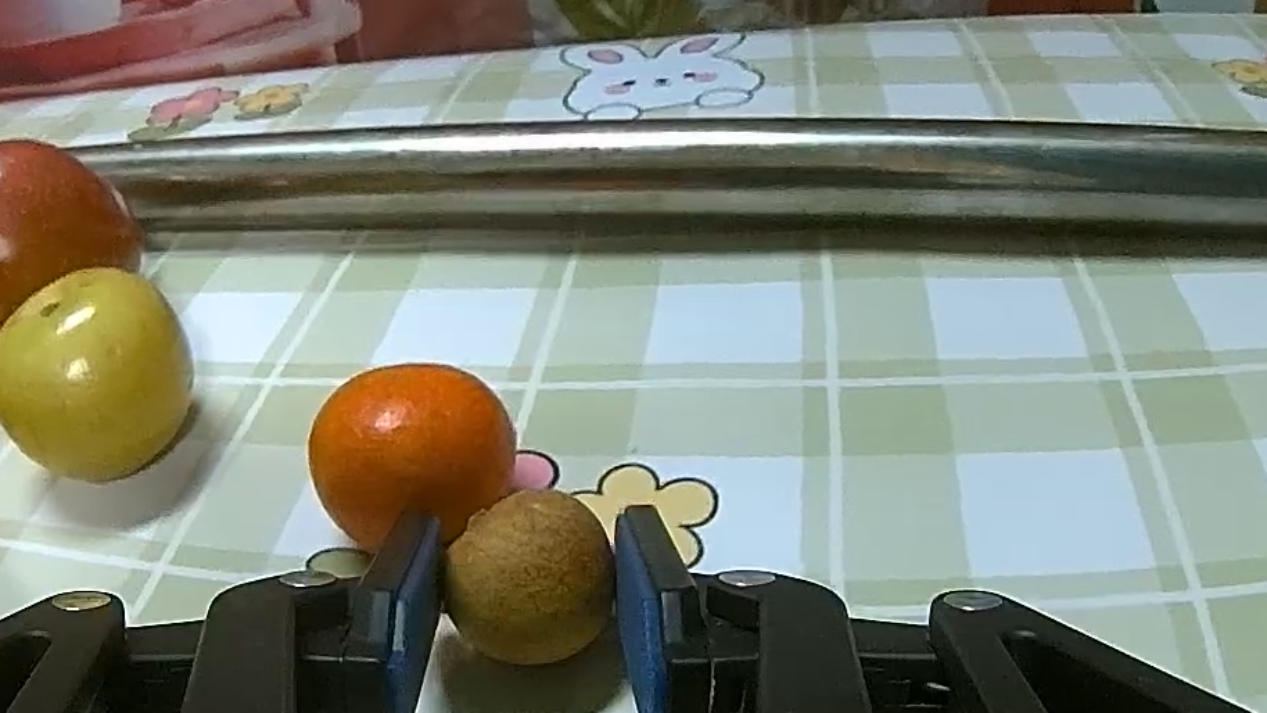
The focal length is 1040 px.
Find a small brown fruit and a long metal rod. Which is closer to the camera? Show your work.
Small brown fruit: pixel (532, 563), depth ≈ 14.2 cm
Long metal rod: pixel (641, 175), depth ≈ 26.4 cm
Comparison: 14.2 < 26.4
Closer: small brown fruit
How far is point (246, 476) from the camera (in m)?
0.220
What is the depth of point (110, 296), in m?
0.214
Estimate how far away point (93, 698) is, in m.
0.076
